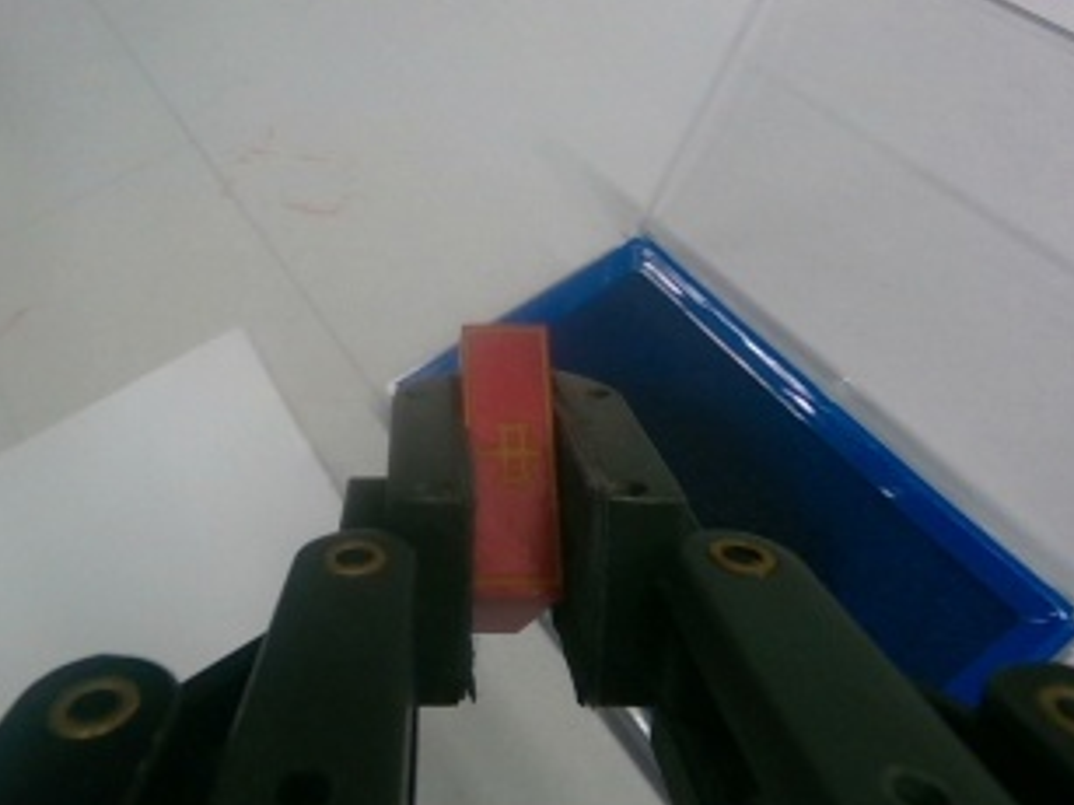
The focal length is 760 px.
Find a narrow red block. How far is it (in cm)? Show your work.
Position in the image: (502, 351)
Edges: (504, 328), (519, 629)
Span in pixels = √((519 − 504)² + (629 − 328)²) = 301 px
Real span ≈ 3.8 cm
Distance from the camera = focal length × real span ÷ span in pixels = 760 × 3.8 ÷ 301 = 9.6 cm
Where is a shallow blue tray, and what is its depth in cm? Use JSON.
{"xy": [785, 474], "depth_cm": 17.4}
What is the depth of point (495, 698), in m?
0.170
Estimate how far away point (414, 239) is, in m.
0.241
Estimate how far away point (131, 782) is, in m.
0.051
